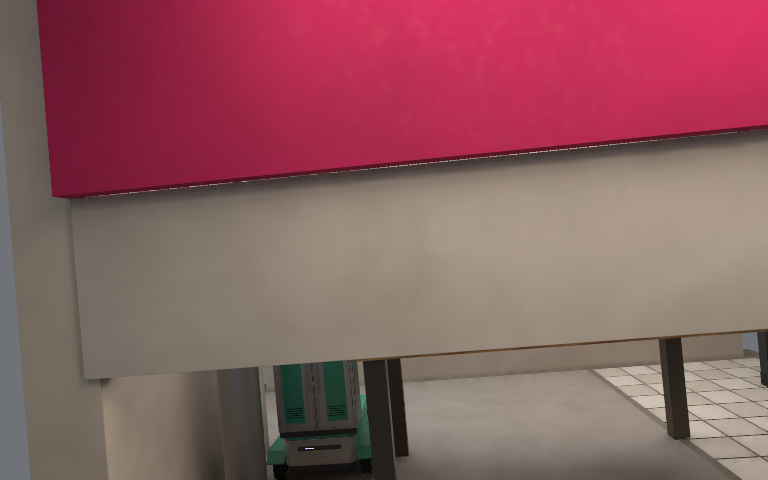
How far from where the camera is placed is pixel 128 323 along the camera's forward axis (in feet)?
5.449

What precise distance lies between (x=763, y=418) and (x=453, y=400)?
178.6 cm

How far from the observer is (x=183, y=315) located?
1.648 metres

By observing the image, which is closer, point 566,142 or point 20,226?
point 566,142

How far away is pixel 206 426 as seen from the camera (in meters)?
2.426

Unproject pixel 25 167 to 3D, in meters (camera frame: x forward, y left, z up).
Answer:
(1.710, 1.151, 0.233)

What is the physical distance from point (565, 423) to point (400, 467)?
1054 mm

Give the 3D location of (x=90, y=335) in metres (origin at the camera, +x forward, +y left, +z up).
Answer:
(1.670, 0.920, -0.299)

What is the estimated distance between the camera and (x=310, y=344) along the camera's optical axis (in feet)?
5.312

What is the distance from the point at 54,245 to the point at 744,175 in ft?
6.911

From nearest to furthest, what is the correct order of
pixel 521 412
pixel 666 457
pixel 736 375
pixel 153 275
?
pixel 153 275
pixel 666 457
pixel 521 412
pixel 736 375

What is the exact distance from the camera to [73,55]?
1.596 meters

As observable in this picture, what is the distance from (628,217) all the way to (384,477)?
122.1 centimetres

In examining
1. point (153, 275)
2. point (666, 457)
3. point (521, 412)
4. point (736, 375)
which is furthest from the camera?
point (736, 375)

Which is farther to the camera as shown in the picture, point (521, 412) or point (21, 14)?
point (521, 412)

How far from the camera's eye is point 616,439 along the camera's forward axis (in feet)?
9.149

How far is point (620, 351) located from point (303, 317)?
11.174ft

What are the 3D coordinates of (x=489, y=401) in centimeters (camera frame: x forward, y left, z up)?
(363.0, -71.9, -110.1)

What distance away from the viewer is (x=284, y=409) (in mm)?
2616

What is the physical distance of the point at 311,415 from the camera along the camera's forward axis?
8.557 feet

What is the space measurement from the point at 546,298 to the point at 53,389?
5.145ft

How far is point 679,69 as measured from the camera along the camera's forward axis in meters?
1.470

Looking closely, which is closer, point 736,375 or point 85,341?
point 85,341
